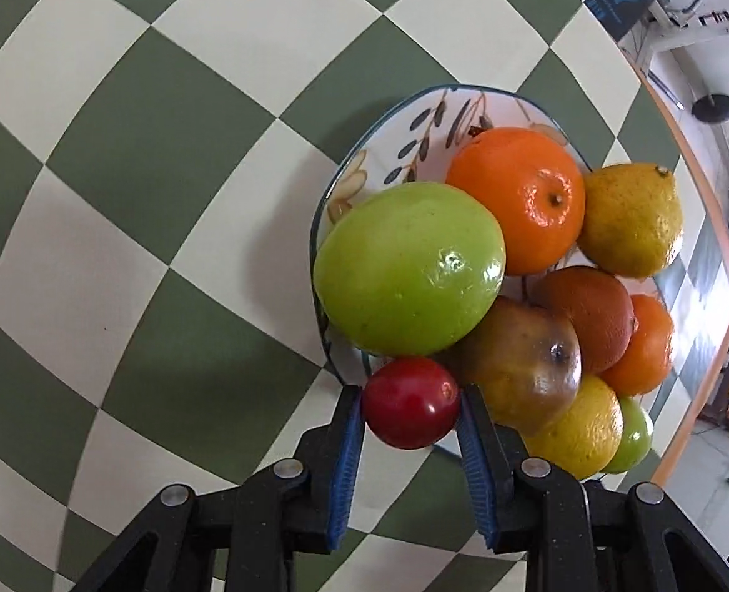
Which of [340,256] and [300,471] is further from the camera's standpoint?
[340,256]

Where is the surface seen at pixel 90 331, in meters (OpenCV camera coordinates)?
(-0.119, 0.015, 0.135)

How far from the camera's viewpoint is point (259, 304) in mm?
157

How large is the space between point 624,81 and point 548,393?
24.7 cm

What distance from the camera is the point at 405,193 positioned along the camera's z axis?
0.354ft

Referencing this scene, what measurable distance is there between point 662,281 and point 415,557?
0.286m

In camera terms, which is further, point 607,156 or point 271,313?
point 607,156

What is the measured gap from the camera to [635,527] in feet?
0.164

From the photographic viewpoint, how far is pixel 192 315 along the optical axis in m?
0.149

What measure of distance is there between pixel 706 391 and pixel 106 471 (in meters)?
0.574

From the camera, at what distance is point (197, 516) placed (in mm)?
67

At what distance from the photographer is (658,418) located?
283 millimetres

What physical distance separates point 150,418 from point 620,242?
0.220 m

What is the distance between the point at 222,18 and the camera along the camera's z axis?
0.422 feet

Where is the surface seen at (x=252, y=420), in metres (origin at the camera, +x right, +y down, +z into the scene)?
(-0.052, 0.056, 0.163)

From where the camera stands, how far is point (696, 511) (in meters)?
1.110

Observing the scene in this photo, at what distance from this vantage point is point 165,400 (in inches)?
5.88

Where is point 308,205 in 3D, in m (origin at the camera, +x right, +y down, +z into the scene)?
(-0.024, -0.038, 0.157)

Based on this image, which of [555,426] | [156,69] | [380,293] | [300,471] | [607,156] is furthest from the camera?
[607,156]

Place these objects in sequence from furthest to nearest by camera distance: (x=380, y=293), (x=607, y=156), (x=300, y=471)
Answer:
(x=607, y=156), (x=380, y=293), (x=300, y=471)

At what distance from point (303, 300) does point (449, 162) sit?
0.289ft

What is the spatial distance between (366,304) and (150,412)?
11.8 centimetres

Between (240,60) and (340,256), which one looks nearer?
(340,256)
